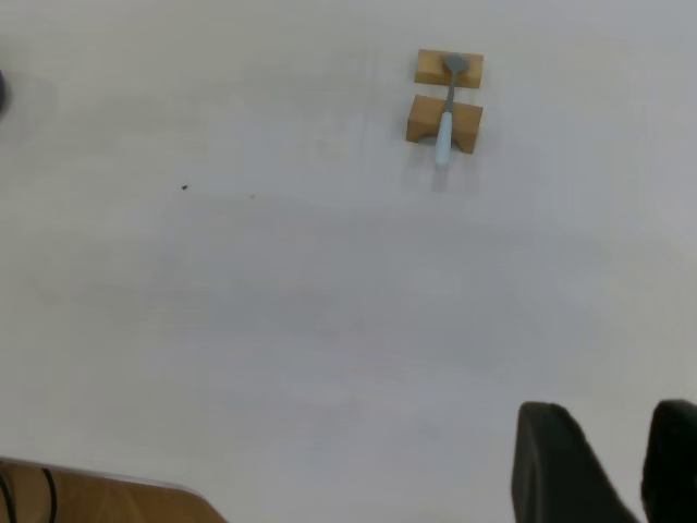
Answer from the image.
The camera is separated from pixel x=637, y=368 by 48.4 cm.
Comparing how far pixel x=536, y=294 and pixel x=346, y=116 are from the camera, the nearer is pixel x=536, y=294.
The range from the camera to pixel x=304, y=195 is 56.0 cm.
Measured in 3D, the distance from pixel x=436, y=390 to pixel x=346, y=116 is 26.6 cm.
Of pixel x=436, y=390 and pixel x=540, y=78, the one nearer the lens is pixel x=436, y=390.
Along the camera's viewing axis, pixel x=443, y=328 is 50.0 cm out.
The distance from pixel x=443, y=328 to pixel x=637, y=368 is 14.1 cm.
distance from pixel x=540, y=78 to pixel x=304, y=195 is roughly 25.3 cm
